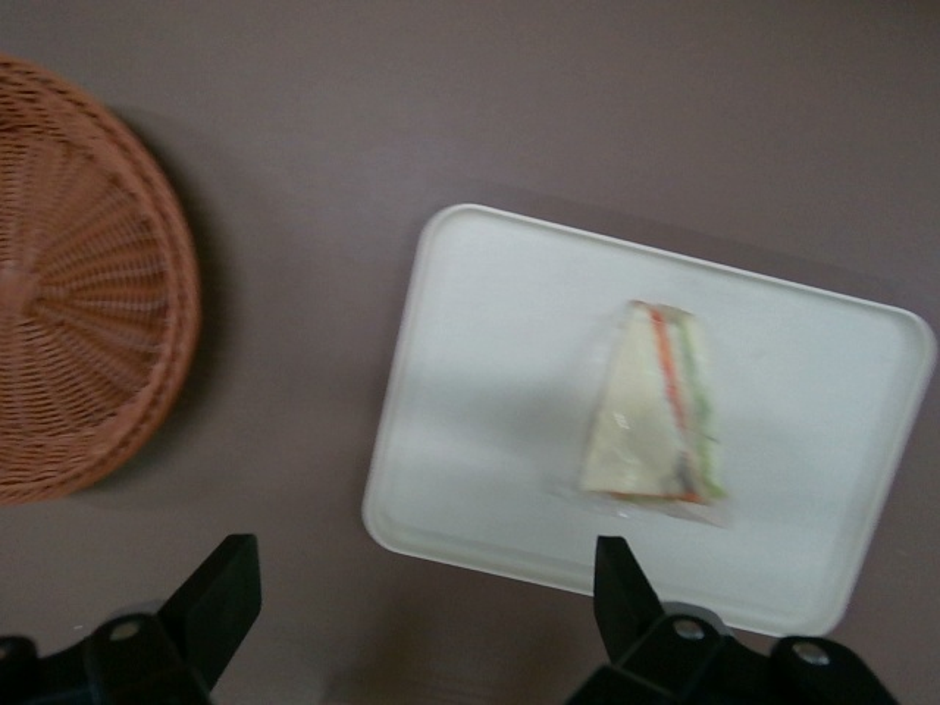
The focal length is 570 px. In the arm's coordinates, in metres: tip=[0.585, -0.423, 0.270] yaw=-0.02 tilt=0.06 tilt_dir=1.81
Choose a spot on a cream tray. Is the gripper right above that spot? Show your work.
Cream tray: pixel (485, 382)
Spot straight below the gripper: (460, 391)
Error right in the image ~ 0.018 m
Error up in the image ~ 0.007 m
Image right, in the arm's axes = (cos(yaw), sin(yaw)) = (cos(-0.02), sin(-0.02)) = (1.000, -0.020)
Image up, in the arm's axes = (-sin(yaw), cos(yaw)) = (0.020, 1.000)
Move = error right * image right + error up * image up = 0.018 * (1.000, -0.020) + 0.007 * (0.020, 1.000) = (0.018, 0.007) m
Goal = tip + move = (0.585, -0.423) + (0.018, 0.007) = (0.603, -0.416) m
Length of the move = sqrt(0.018**2 + 0.007**2) = 0.019 m
Lined up (within 0.02 m)? 0.019 < 0.02, so yes
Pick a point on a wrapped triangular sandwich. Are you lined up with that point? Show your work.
Wrapped triangular sandwich: pixel (655, 411)
Spot straight below the gripper: (460, 391)
Error right in the image ~ 0.143 m
Error up in the image ~ -0.016 m
Image right, in the arm's axes = (cos(yaw), sin(yaw)) = (cos(-0.02), sin(-0.02)) = (1.000, -0.020)
Image up, in the arm's axes = (-sin(yaw), cos(yaw)) = (0.020, 1.000)
Move = error right * image right + error up * image up = 0.143 * (1.000, -0.020) + (-0.016) * (0.020, 1.000) = (0.143, -0.019) m
Goal = tip + move = (0.585, -0.423) + (0.143, -0.019) = (0.728, -0.442) m
Length of the move = sqrt(0.143**2 + (-0.019)**2) = 0.144 m
Lined up (within 0.02 m)? 0.144 >= 0.02, so no
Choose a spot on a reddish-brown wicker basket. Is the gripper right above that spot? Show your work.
Reddish-brown wicker basket: pixel (75, 278)
Spot straight below the gripper: (460, 391)
Error right in the image ~ -0.274 m
Error up in the image ~ 0.086 m
Image right, in the arm's axes = (cos(yaw), sin(yaw)) = (cos(-0.02), sin(-0.02)) = (1.000, -0.020)
Image up, in the arm's axes = (-sin(yaw), cos(yaw)) = (0.020, 1.000)
Move = error right * image right + error up * image up = -0.274 * (1.000, -0.020) + 0.086 * (0.020, 1.000) = (-0.272, 0.091) m
Goal = tip + move = (0.585, -0.423) + (-0.272, 0.091) = (0.313, -0.332) m
Length of the move = sqrt((-0.272)**2 + 0.091**2) = 0.287 m
Lined up (within 0.02 m)? 0.287 >= 0.02, so no
